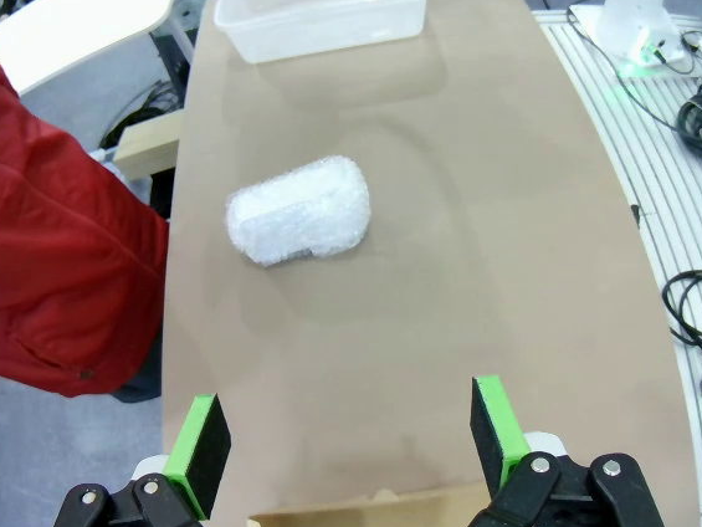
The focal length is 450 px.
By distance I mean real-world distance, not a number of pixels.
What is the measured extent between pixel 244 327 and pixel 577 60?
0.805 metres

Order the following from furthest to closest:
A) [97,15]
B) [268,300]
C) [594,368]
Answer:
1. [97,15]
2. [268,300]
3. [594,368]

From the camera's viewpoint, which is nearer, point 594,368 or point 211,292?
point 594,368

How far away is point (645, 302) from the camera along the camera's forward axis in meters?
0.445

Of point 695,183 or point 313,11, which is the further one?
point 695,183

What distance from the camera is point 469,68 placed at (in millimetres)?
614

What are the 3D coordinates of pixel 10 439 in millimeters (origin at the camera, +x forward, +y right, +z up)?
(1448, -1473, -757)

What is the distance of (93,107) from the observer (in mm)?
2124

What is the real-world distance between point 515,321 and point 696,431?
1.216 ft

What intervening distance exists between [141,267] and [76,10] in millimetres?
885

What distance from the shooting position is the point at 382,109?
1.972ft

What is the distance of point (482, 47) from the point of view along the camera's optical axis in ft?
2.061

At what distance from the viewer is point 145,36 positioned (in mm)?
2297

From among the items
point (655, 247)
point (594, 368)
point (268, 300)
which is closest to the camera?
point (594, 368)

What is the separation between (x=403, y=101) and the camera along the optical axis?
60.3 cm

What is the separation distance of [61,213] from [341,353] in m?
0.387

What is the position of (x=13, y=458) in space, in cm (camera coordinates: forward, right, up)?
(141.1, -144.5, -82.9)

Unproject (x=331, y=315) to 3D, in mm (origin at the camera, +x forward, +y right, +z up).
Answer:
(496, -22, -57)

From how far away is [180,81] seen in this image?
169.1 cm

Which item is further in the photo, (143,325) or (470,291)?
(143,325)

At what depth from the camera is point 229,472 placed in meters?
0.441

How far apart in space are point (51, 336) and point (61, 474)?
136.7 centimetres

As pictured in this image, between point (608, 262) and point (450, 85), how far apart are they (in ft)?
1.076
